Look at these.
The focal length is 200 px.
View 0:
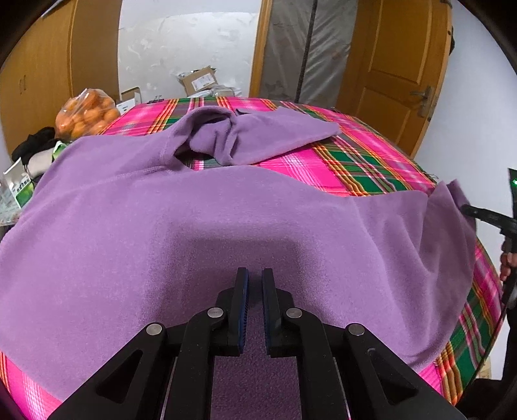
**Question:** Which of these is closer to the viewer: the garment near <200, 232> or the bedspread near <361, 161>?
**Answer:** The garment.

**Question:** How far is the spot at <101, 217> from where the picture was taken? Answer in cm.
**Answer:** It's 14.0 cm away.

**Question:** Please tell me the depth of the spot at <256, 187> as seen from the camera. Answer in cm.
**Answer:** The spot at <256, 187> sits about 18.2 cm away.

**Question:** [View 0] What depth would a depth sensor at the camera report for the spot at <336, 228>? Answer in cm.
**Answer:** Looks like 16.4 cm.

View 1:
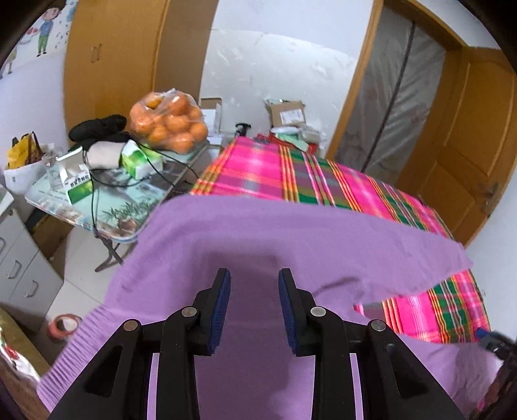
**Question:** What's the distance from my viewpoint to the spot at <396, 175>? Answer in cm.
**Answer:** Approximately 151.3 cm.

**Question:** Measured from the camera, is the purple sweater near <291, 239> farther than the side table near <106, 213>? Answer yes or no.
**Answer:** No.

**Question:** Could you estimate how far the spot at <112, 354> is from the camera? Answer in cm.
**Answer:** The camera is 4.7 cm from the spot at <112, 354>.

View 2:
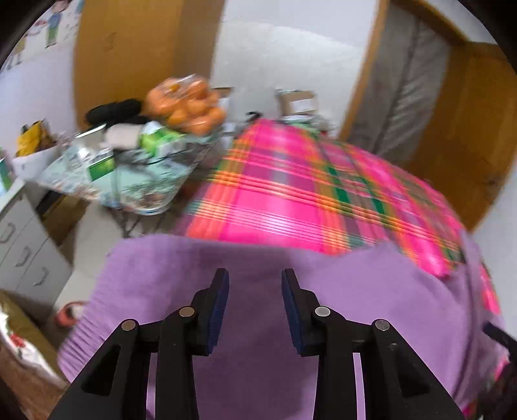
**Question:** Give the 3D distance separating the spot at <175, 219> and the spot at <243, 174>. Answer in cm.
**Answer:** Around 93.8 cm, point to point.

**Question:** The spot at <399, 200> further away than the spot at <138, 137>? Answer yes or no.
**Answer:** No.

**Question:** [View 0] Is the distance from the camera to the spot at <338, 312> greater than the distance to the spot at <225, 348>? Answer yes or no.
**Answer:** Yes.

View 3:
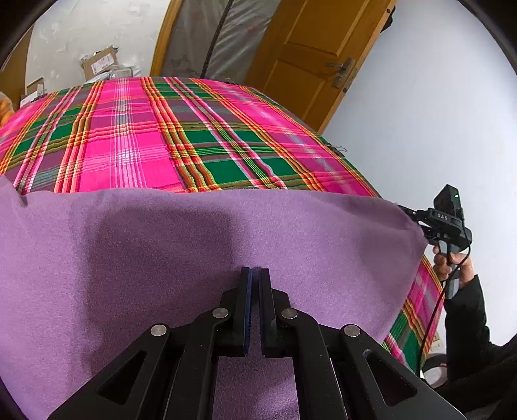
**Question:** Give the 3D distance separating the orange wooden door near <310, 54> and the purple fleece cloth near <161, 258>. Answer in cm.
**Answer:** About 126.3 cm, straight-line.

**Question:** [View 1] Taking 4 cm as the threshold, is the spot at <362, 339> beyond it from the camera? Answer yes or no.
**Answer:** Yes.

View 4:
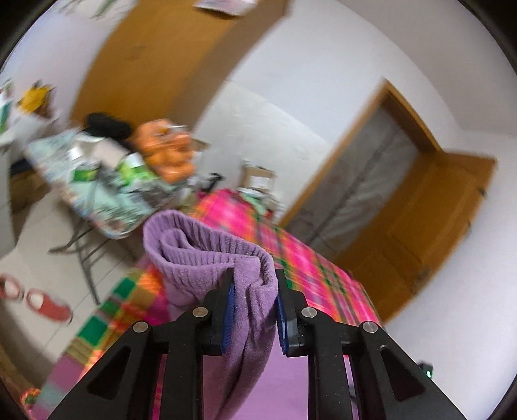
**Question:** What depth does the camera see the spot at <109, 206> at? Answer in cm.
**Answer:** It's about 43.9 cm away.

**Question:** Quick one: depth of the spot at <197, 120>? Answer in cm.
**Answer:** It's 127.2 cm away.

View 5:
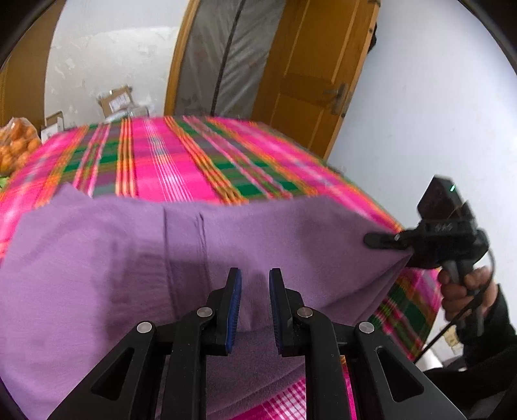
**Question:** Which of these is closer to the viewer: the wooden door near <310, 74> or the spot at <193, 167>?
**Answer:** The spot at <193, 167> is the nearer one.

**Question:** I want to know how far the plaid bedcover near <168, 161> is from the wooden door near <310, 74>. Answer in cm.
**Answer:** ~118.3 cm

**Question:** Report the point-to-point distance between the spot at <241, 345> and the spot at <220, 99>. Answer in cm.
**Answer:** Straight line: 182.4 cm.

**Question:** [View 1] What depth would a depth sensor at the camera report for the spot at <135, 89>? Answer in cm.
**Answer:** Looks like 63.2 cm.

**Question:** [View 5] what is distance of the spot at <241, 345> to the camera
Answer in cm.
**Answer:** Estimated at 11.0 cm.

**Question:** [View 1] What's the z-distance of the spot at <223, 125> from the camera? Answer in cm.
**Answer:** Looks like 126.7 cm.

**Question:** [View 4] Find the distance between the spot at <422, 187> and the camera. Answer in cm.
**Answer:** Its depth is about 126.2 cm.

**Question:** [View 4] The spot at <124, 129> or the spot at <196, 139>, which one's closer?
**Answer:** Looks like the spot at <124, 129>.

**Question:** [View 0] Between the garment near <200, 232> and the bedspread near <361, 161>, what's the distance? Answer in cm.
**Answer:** The distance is about 29.1 cm.

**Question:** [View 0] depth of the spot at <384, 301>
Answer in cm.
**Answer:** I'd say 12.0 cm.

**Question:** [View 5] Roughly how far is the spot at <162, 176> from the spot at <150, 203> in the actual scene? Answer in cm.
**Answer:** Just about 10.7 cm.

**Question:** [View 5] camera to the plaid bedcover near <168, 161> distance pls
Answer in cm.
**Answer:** Somewhere near 28.9 cm.

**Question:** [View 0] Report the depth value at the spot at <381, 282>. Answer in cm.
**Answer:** Its depth is about 13.2 cm.

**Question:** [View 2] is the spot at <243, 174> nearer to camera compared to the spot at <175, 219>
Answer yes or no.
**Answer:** Yes.

